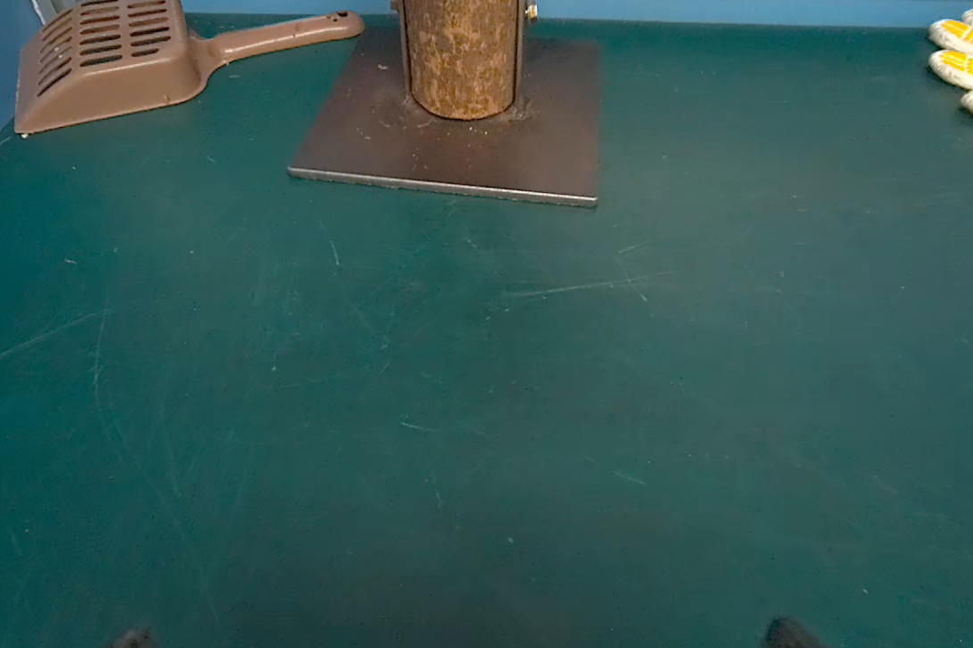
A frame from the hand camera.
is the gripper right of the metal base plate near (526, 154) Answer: No.
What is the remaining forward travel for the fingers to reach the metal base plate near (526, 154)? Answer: 0.209 meters ahead.
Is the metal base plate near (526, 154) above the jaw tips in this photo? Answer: Yes.
